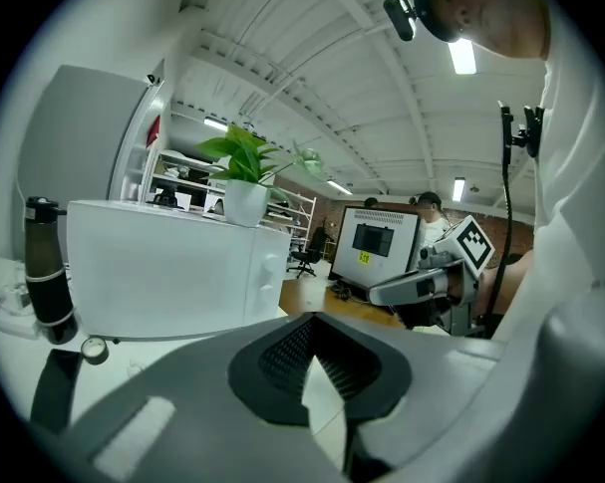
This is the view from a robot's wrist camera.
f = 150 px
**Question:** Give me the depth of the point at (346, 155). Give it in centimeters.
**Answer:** About 298.2 centimeters.

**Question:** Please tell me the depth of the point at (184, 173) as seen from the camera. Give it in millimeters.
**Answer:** It's roughly 2942 millimeters from the lens.

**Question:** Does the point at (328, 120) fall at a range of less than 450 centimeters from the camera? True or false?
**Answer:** True

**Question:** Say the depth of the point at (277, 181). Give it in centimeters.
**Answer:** About 444.1 centimeters.

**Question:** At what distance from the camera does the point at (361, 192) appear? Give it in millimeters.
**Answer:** 4474 millimeters.

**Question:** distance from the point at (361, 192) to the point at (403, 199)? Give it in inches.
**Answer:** Approximately 51.7 inches.

